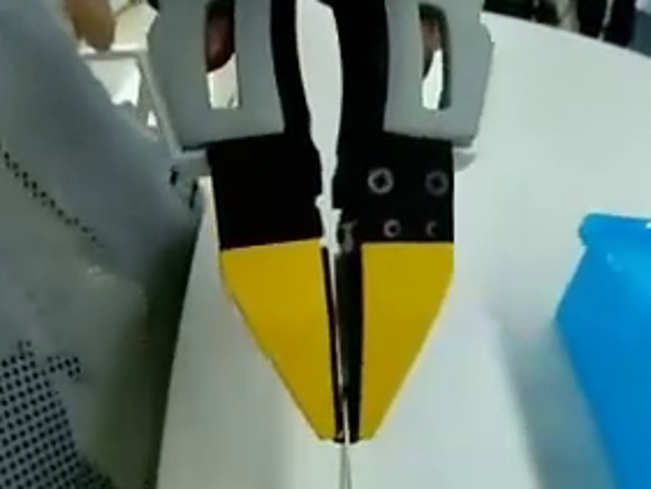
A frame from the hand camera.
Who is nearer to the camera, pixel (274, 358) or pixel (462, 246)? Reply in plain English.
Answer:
Pixel (274, 358), by the look of it.
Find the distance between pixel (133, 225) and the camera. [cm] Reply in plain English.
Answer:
20.3 cm, roughly.
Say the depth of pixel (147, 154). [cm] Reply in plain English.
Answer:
About 22.0 cm.
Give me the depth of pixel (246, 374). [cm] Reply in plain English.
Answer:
Approximately 17.4 cm.
